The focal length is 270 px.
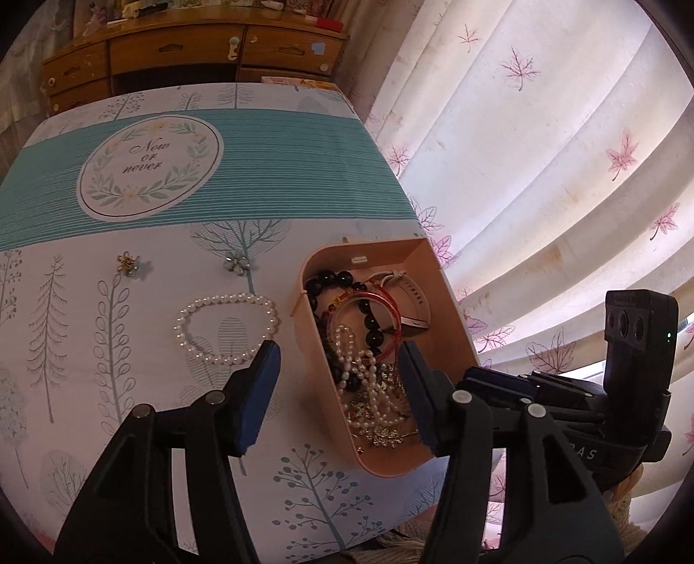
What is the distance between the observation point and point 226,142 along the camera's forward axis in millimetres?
291

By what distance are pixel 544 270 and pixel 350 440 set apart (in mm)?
275

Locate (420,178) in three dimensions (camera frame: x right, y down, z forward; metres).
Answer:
(0.155, -0.183, 0.483)

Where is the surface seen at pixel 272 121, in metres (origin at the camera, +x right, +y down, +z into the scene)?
(-0.101, -0.225, 0.342)

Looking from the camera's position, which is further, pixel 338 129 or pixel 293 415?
pixel 338 129

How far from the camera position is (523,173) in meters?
0.31

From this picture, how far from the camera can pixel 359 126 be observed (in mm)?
408

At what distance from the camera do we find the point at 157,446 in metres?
0.05

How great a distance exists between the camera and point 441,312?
9.26 inches

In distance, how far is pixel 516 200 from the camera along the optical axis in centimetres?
29.8

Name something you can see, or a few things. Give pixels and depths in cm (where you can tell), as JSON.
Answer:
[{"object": "watch", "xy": [412, 300], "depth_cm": 26.1}, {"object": "pink box", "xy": [451, 313], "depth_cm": 22.3}, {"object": "tree-print tablecloth", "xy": [143, 204], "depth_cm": 21.5}, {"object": "leaf-print curtain", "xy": [542, 152], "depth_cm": 27.4}, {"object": "wooden dresser", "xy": [182, 52]}, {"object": "pearl bracelet", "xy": [226, 330]}]

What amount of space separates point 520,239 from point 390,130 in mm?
415

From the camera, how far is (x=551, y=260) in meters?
0.23

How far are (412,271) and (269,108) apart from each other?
335 millimetres

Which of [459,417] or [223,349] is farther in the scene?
[223,349]

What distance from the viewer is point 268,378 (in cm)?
9.9

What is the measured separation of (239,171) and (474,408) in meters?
0.30

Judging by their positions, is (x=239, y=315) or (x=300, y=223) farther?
(x=300, y=223)
